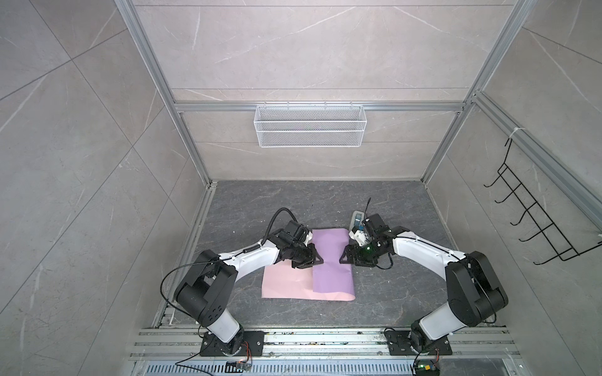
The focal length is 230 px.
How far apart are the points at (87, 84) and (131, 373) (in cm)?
85.2
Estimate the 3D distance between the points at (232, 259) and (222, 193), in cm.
74.1
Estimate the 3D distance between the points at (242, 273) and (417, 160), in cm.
103.8
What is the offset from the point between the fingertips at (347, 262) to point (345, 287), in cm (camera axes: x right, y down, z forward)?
-2.3, 6.7, -7.7
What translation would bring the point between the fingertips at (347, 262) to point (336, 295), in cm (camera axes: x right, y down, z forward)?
-4.8, 11.4, -2.7
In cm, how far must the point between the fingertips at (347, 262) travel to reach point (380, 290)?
15.8
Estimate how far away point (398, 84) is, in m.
0.884
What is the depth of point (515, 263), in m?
0.751
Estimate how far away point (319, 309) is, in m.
0.823
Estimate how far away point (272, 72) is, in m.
0.840
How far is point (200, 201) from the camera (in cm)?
121.3
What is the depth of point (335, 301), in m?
0.837
